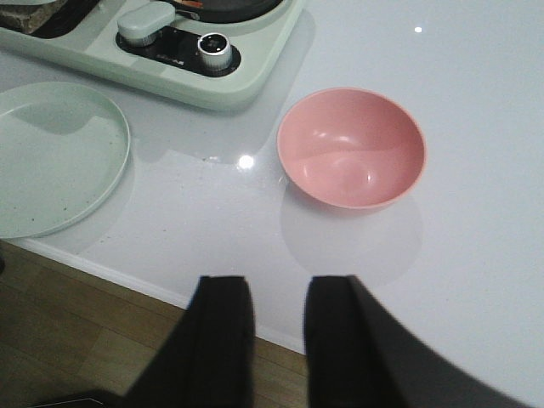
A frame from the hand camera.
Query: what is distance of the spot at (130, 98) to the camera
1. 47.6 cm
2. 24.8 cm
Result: 1. 47.6 cm
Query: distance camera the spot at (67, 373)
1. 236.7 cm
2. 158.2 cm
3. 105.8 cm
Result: 3. 105.8 cm
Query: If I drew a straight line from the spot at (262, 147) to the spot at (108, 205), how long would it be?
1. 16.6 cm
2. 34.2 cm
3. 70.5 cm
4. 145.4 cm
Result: 1. 16.6 cm
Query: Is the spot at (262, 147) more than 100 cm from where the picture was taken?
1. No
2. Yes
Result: 1. No
